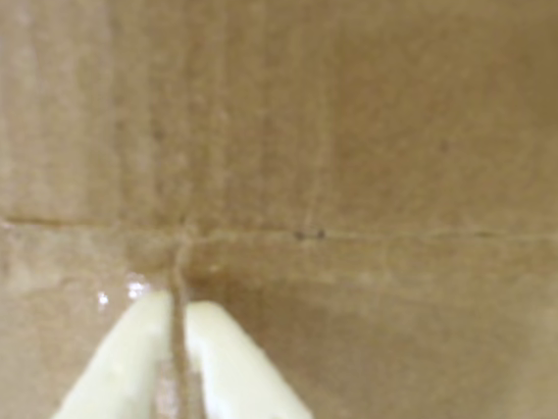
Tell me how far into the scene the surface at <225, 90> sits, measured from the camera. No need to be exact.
98 millimeters.

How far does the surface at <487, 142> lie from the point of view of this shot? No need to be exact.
102 millimeters.

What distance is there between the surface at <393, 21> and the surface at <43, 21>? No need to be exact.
39 millimeters.

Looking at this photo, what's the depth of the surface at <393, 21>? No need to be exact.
94 millimeters.

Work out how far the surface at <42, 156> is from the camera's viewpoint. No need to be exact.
106 millimeters.

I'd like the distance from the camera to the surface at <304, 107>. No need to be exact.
99 millimeters.

